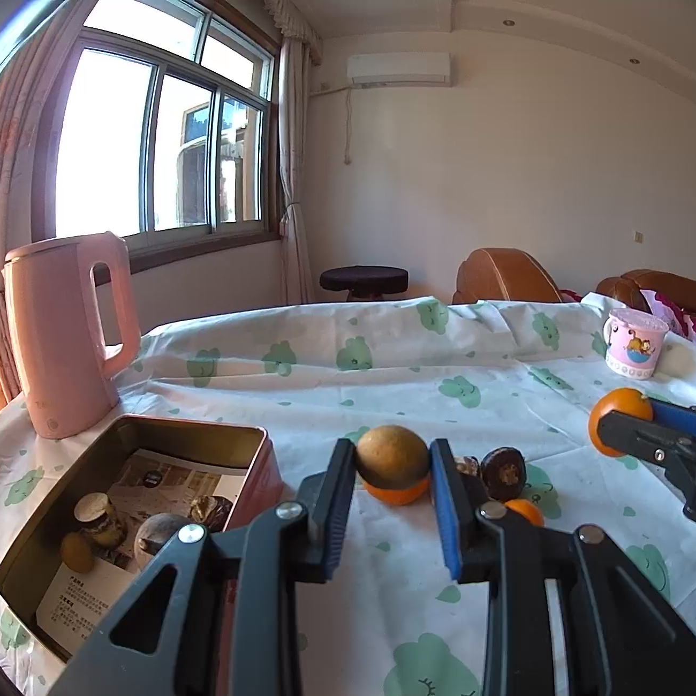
Q1. Suppose the yellow-brown round fruit at pixel (393, 455) stays put and the orange fruit at pixel (625, 400) gets nudged away from it. Seen from the camera, does the orange fruit at pixel (625, 400) slide right or left?
A1. Right.

Q2. If a laser dot intended for the orange fruit at pixel (625, 400) fell on the yellow-brown round fruit at pixel (393, 455), would the dot be off to the right or left of where it should be?
A2. Left.

